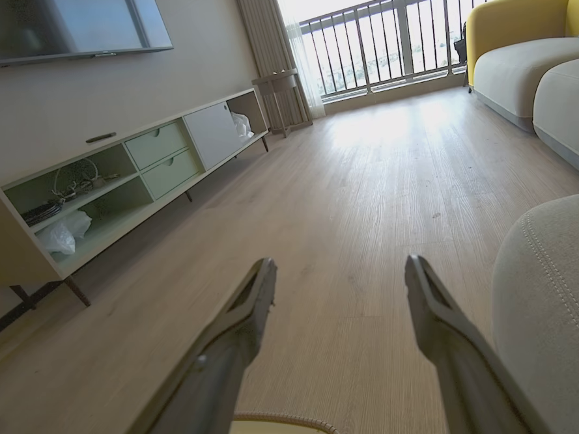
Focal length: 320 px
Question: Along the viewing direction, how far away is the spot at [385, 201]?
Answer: 1.241 meters

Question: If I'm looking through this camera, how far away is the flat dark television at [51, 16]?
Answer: 1.496 meters

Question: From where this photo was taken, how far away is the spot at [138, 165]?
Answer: 1.498 meters

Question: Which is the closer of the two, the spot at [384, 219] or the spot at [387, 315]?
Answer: the spot at [387, 315]

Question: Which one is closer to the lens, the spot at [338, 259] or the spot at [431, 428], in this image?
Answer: the spot at [431, 428]

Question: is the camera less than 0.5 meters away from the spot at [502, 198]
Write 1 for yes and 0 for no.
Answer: 0

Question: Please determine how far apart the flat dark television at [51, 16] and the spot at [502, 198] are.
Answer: 1.991 meters

